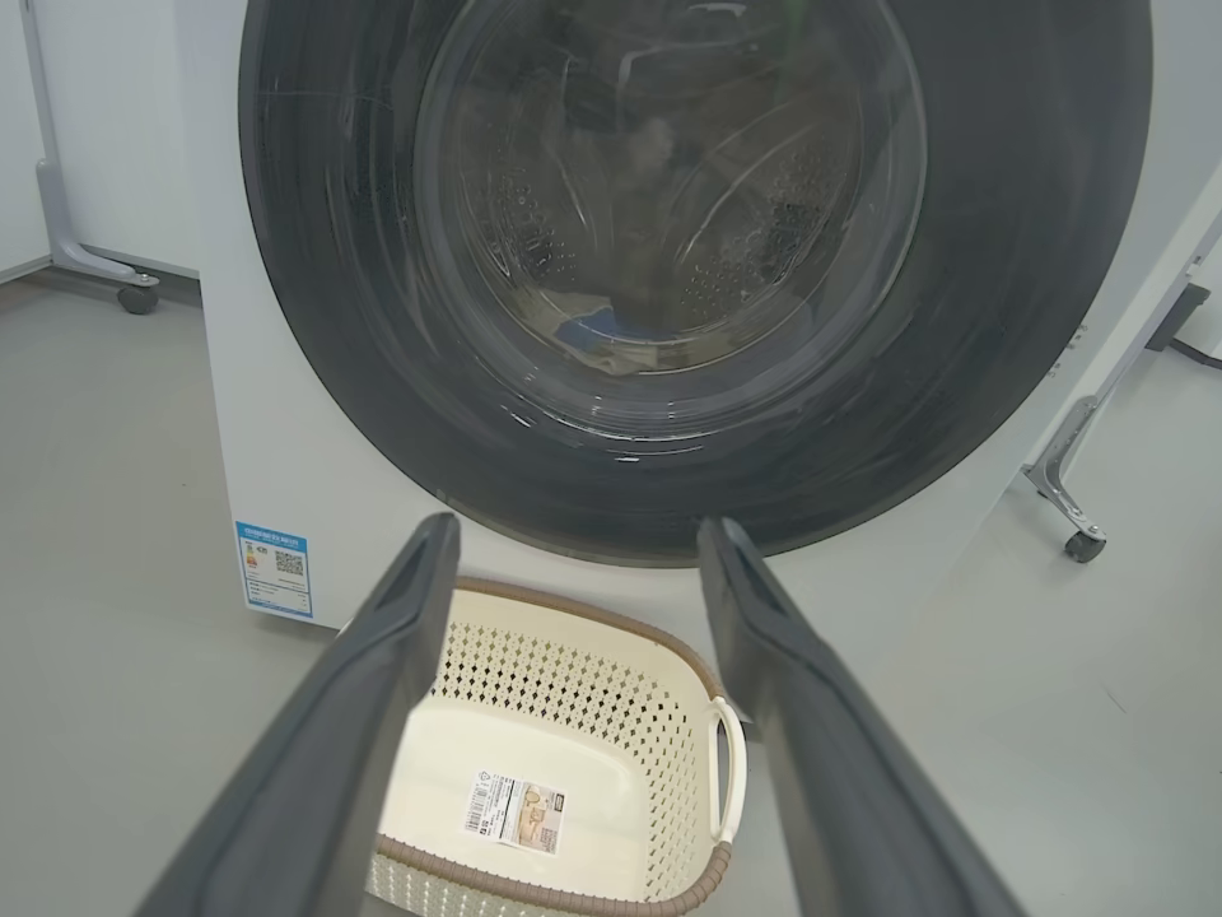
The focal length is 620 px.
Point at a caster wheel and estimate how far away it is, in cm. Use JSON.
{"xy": [1083, 545], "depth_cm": 103.3}
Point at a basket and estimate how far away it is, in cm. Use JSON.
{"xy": [553, 817], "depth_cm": 51.8}
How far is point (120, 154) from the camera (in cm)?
98.4
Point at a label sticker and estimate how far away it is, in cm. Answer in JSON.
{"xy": [269, 549], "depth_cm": 56.0}
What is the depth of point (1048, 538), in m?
1.071
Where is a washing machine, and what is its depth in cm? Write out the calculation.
Pixel: (660, 263)
Edges: (208, 333), (1102, 333)
Size in the image = 1102 - 208 = 894 px
True size ~ 58.9 cm
Distance = focal length * true size / size in the image = 620 * 58.9 / 894 = 40.8 cm
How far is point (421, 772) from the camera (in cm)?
53.0
